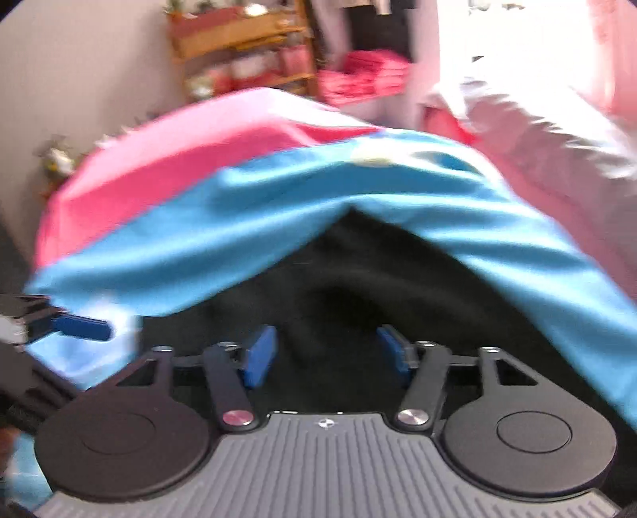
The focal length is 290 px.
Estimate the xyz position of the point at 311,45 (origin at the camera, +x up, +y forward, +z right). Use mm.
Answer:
(1185, 1374, -75)

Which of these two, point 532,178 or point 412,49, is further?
point 412,49

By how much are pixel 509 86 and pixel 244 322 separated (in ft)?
2.919

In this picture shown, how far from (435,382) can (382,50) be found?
6.408 ft

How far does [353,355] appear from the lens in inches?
7.95

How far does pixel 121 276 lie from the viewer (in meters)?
0.283

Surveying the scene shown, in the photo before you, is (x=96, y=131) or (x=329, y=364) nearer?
(x=329, y=364)

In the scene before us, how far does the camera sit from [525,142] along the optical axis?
21.62 inches

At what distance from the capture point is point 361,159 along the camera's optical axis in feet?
1.104

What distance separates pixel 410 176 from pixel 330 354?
216mm

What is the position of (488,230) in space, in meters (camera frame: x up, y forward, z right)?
(0.025, 0.256, 0.156)

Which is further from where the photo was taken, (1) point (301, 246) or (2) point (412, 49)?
(2) point (412, 49)

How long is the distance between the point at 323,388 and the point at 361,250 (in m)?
0.125

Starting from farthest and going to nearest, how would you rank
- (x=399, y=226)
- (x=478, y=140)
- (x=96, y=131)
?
(x=96, y=131) → (x=478, y=140) → (x=399, y=226)

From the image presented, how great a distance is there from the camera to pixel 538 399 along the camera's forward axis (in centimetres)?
5.3

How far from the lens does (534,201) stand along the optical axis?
1.928ft

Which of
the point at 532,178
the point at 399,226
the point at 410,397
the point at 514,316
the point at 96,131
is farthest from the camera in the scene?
the point at 96,131

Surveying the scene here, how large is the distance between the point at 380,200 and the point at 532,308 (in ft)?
0.592

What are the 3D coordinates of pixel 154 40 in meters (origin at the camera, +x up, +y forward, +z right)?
(1.127, 1.054, -0.891)

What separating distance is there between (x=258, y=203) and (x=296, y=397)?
22.6cm

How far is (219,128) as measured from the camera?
1.238ft

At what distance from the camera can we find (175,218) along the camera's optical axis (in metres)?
0.330

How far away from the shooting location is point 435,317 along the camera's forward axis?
0.655 feet
